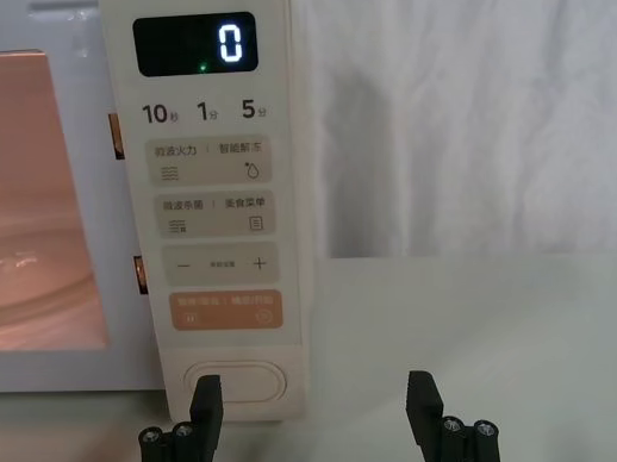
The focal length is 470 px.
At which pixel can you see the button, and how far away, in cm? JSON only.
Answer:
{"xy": [235, 382], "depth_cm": 26.0}

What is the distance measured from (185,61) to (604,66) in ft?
1.655

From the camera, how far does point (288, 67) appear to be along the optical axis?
7.99 inches

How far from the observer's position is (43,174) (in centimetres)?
51.3

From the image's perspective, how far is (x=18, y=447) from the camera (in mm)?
270

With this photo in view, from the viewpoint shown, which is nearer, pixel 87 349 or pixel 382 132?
pixel 87 349

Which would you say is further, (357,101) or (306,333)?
(357,101)

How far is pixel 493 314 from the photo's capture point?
1.299 ft

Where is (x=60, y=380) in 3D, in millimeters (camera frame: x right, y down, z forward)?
(-159, 96, 293)

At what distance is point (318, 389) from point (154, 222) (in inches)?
6.44

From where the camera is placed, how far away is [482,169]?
56.5 centimetres

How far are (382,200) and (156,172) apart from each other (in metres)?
0.397

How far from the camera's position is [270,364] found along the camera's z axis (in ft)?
0.840

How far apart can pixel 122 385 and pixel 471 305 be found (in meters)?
0.288

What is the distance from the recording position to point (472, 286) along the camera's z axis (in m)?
0.443

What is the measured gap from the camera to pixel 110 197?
0.728 ft

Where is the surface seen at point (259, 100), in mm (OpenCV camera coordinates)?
(-22, -58, 207)

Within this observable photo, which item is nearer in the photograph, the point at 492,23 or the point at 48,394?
the point at 48,394
